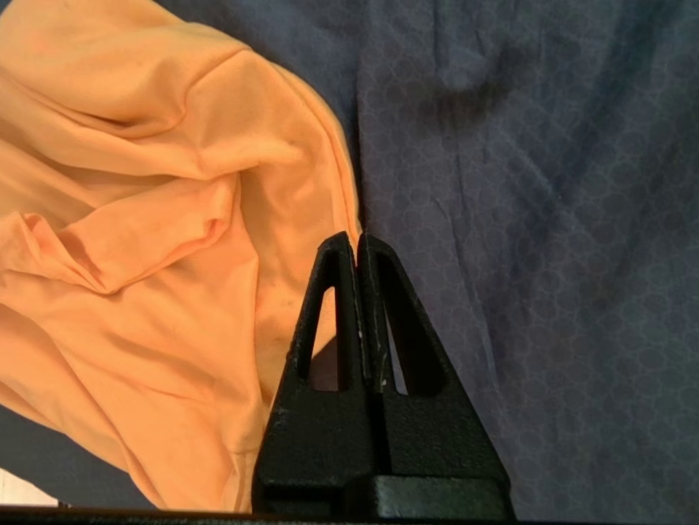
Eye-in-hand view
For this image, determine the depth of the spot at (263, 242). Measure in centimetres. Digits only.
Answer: 19.4
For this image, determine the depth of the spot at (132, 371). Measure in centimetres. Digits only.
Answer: 20.6
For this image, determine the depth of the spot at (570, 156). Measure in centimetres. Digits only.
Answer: 16.5
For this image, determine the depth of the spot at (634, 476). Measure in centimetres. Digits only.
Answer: 16.6
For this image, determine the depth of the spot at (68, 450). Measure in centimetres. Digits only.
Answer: 26.9
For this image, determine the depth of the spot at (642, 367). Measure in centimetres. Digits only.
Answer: 16.4
